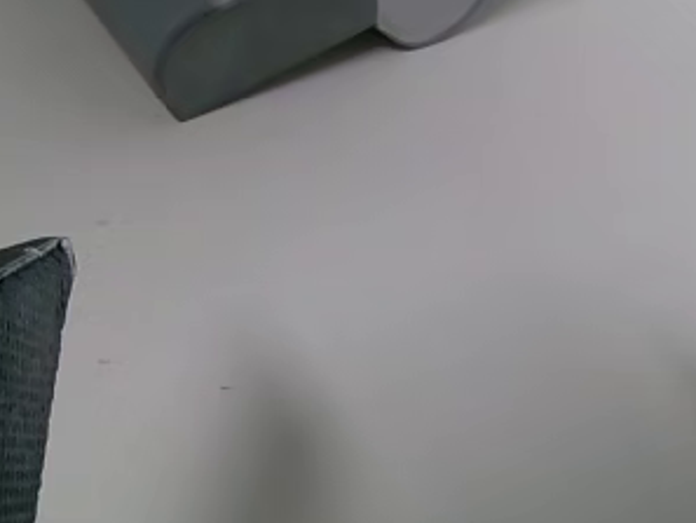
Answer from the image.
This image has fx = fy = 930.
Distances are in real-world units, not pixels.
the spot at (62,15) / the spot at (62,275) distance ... 5.7 inches
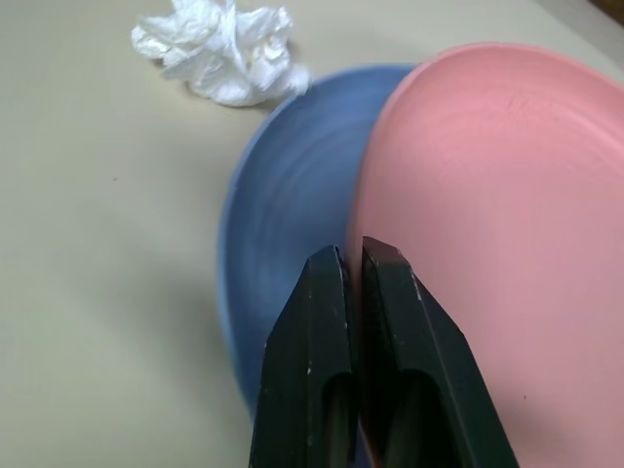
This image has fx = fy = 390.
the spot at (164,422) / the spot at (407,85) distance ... 4.9 inches
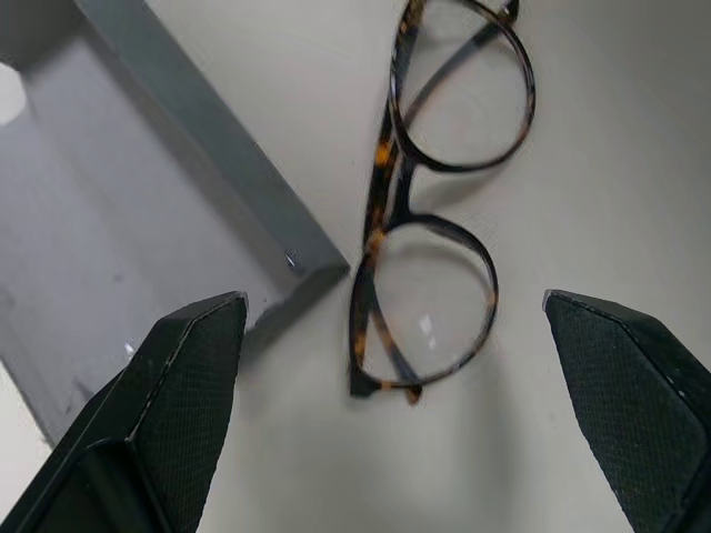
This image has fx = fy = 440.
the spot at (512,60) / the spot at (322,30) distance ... 2.5 inches
